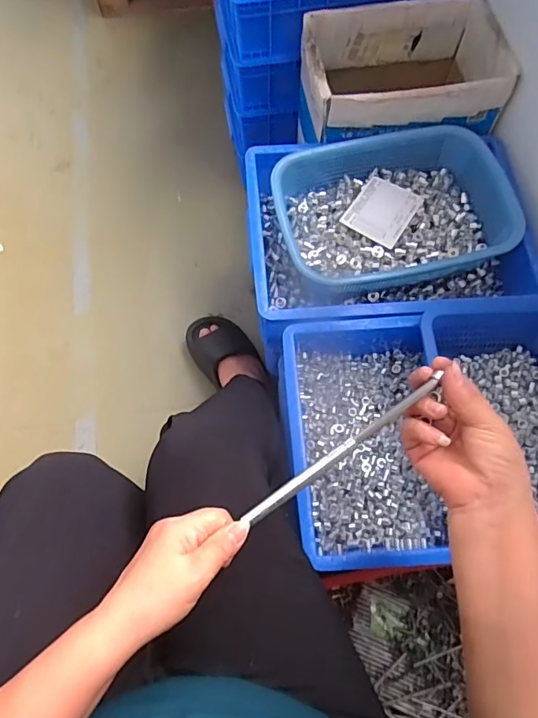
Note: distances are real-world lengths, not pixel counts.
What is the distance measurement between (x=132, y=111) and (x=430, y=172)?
2.695 feet

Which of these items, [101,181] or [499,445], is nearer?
[499,445]

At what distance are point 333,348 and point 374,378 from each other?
2.92 inches

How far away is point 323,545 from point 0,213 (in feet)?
3.330

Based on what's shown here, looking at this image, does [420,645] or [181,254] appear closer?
[420,645]

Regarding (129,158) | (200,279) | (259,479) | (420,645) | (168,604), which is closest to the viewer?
(168,604)

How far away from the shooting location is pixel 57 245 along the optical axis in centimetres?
104.5

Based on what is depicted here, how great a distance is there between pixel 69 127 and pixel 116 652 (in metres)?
1.232

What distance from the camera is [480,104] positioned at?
736 mm

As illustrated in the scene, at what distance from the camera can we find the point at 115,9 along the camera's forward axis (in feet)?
4.346

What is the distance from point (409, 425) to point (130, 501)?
0.300 meters

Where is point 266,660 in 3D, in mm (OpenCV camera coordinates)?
(-2, 255, 404)

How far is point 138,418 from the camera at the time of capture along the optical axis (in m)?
0.903

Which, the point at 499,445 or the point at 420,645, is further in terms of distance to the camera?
the point at 420,645

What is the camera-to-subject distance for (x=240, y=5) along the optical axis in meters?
0.758

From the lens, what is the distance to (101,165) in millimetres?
1155

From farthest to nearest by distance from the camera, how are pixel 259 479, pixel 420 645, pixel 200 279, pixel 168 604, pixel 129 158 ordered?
pixel 129 158, pixel 200 279, pixel 420 645, pixel 259 479, pixel 168 604

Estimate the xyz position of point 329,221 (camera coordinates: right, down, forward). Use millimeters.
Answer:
(95, -216, 752)

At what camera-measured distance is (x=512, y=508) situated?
14.24 inches

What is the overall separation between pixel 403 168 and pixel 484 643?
2.321 ft

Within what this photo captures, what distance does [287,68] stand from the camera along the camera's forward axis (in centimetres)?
86.4

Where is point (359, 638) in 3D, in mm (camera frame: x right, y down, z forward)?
(128, 395, 676)

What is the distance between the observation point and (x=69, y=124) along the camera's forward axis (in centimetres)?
119.8
